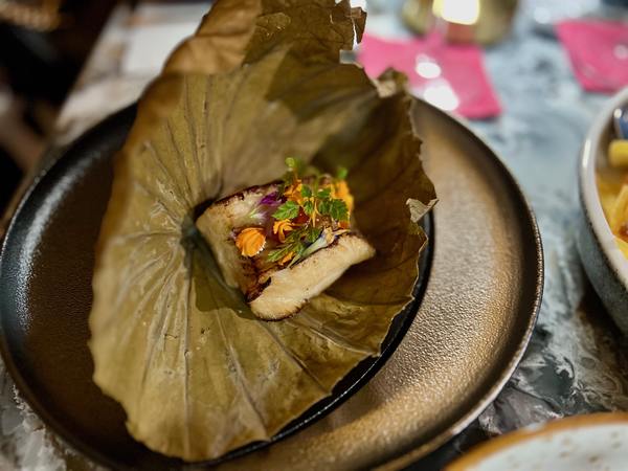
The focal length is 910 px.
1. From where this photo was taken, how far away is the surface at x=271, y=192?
18.9 inches
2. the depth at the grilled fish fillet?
17.8 inches
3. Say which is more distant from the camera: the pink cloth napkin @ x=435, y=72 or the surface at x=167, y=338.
the pink cloth napkin @ x=435, y=72
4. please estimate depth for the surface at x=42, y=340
17.2 inches
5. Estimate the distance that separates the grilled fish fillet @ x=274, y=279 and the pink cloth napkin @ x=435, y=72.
10.5 inches
